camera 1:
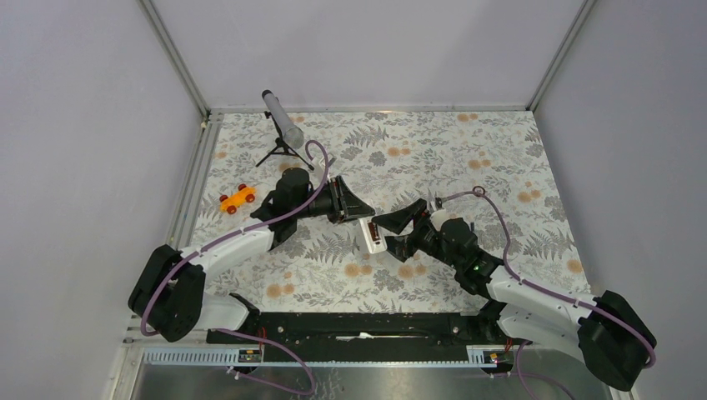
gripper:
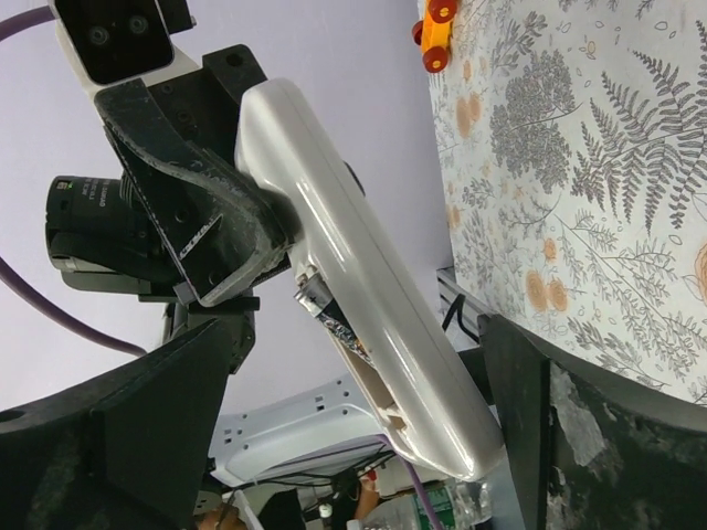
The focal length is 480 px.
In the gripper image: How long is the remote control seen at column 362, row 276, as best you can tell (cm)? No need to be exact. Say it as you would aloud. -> thirteen centimetres
